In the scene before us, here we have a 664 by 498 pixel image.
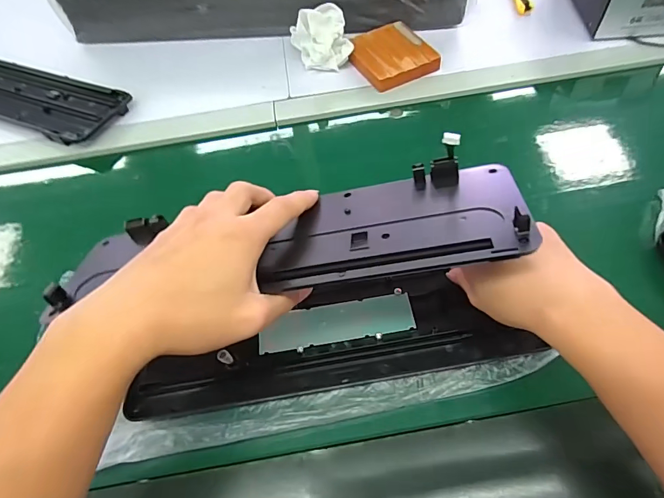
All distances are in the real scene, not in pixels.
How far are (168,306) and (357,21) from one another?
0.563m

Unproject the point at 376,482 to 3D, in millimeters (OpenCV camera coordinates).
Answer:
(33, 173, 297)

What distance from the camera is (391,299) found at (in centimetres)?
38.2

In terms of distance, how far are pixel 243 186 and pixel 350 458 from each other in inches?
8.78

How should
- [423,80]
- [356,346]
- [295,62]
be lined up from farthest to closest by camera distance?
[295,62] > [423,80] > [356,346]

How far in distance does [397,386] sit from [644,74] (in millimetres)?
644

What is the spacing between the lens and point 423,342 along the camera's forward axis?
0.357 m

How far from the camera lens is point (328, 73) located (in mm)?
597

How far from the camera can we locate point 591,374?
23.8 cm

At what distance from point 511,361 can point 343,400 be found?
0.148m

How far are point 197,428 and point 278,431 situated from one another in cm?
6.5

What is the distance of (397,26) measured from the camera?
1.985 ft

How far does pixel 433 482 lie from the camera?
29.4 centimetres

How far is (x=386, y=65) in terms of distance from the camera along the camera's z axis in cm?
55.8

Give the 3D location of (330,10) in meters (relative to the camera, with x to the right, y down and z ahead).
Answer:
(-0.001, -0.335, 0.591)

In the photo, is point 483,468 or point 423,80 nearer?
point 483,468

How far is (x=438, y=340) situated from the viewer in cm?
35.6

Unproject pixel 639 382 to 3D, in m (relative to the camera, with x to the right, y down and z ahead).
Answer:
(0.169, 0.074, 0.215)

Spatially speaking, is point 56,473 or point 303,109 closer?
point 56,473

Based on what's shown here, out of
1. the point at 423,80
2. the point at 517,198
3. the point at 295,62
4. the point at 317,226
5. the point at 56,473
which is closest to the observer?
the point at 56,473

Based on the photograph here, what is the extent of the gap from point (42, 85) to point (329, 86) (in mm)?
413

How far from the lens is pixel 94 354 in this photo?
0.695 ft

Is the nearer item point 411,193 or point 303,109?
point 411,193
